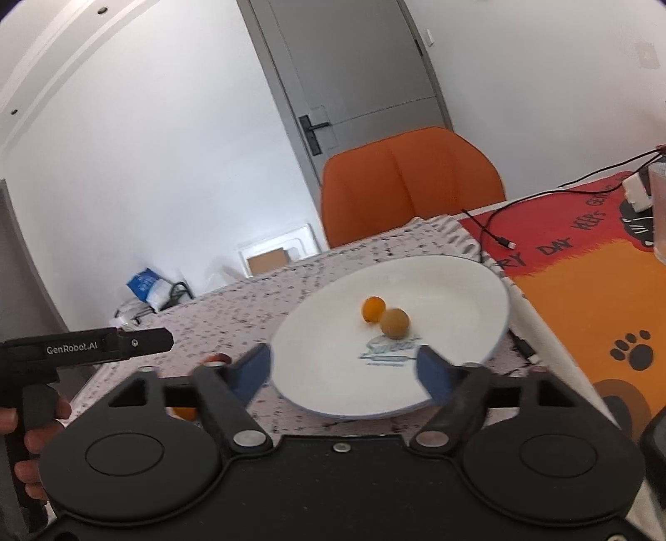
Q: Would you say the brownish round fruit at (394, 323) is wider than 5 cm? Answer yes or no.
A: no
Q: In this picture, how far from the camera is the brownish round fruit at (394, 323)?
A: around 25.9 cm
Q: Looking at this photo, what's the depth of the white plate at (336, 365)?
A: around 26.4 cm
